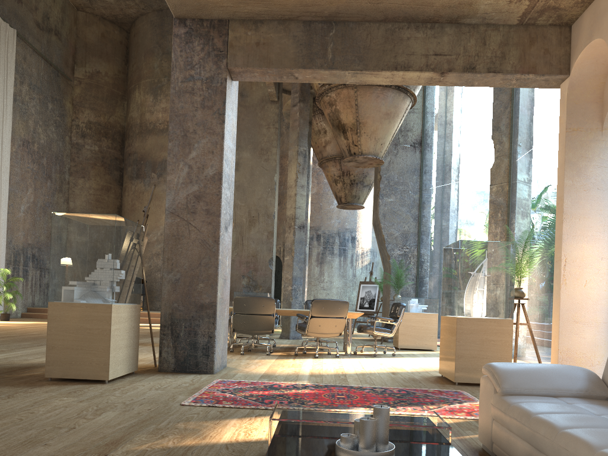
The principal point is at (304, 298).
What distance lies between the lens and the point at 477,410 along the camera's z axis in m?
4.12

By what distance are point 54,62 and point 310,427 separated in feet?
65.9

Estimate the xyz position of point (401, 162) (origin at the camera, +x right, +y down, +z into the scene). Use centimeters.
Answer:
(225, -312, 1200)

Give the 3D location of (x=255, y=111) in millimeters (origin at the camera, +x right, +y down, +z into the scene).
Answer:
(-1188, -4526, 12654)

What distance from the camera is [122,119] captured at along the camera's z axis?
21.0m

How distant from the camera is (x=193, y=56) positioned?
567 centimetres

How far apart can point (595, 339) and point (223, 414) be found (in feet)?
13.5

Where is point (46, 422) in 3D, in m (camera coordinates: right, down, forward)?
(-1.59, 0.76, 3.22)

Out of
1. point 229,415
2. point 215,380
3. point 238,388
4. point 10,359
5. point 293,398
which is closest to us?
point 229,415

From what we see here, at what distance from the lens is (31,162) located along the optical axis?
56.1 feet

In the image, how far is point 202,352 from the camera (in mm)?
5626

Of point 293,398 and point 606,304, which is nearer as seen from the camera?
point 293,398

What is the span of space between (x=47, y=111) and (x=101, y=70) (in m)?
3.46

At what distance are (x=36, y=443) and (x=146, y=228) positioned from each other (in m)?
3.82

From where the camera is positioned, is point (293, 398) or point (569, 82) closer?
point (293, 398)

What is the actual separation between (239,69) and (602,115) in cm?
392

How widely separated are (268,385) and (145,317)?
511 inches

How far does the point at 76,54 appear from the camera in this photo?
776 inches

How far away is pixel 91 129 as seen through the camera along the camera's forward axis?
20.0m

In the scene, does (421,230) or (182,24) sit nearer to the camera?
(182,24)

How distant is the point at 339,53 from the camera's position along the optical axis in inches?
221

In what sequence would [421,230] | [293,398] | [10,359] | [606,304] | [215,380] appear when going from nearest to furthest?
[293,398] → [215,380] → [606,304] → [10,359] → [421,230]

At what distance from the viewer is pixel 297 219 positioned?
1171cm
